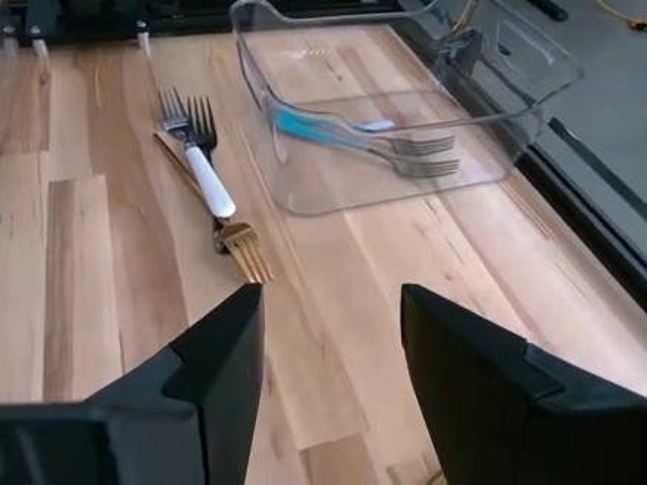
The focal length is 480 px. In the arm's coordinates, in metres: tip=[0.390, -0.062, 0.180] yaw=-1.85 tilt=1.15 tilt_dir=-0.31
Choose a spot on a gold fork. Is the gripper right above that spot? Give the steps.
Gold fork: at (243, 253)
Going straight down, the gripper lands: below the picture
Gap right in the picture ~ -0.035 m
Gap up in the picture ~ 0.162 m
Picture right, in the arm's axes = (cos(yaw), sin(yaw)) = (cos(-1.85), sin(-1.85)) = (-0.276, -0.961)
Picture up, in the arm's axes = (-sin(yaw), cos(yaw)) = (0.961, -0.276)
Move = gap right * picture right + gap up * picture up = -0.035 * (-0.276, -0.961) + 0.162 * (0.961, -0.276) = (0.165, -0.011) m
New position = tip + move = (0.390, -0.062) + (0.165, -0.011) = (0.555, -0.073) m
Distance to move = sqrt(0.165**2 + (-0.011)**2) = 0.165 m
Lined up (within 0.02 m)? 0.165 >= 0.02, so no
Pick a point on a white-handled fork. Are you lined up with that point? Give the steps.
White-handled fork: at (199, 167)
Going straight down, the gripper lands: below the picture
Gap right in the picture ~ -0.078 m
Gap up in the picture ~ 0.242 m
Picture right, in the arm's axes = (cos(yaw), sin(yaw)) = (cos(-1.85), sin(-1.85)) = (-0.276, -0.961)
Picture up, in the arm's axes = (-sin(yaw), cos(yaw)) = (0.961, -0.276)
Move = gap right * picture right + gap up * picture up = -0.078 * (-0.276, -0.961) + 0.242 * (0.961, -0.276) = (0.254, 0.008) m
New position = tip + move = (0.390, -0.062) + (0.254, 0.008) = (0.644, -0.054) m
Distance to move = sqrt(0.254**2 + 0.008**2) = 0.254 m
Lined up (within 0.02 m)? 0.254 >= 0.02, so no
